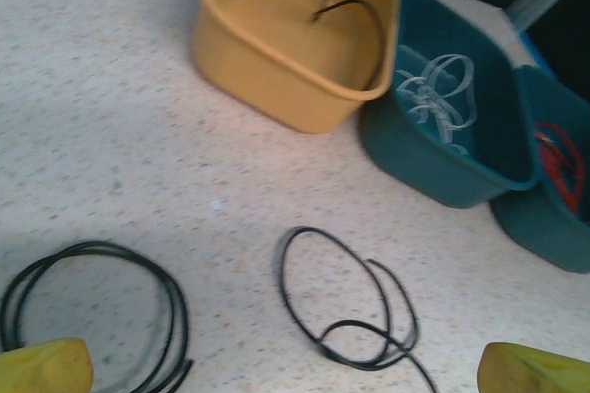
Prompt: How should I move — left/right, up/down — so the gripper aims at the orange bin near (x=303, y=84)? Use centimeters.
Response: right 1 cm, up 3 cm

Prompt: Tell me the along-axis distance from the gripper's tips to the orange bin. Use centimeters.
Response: roughly 22 cm

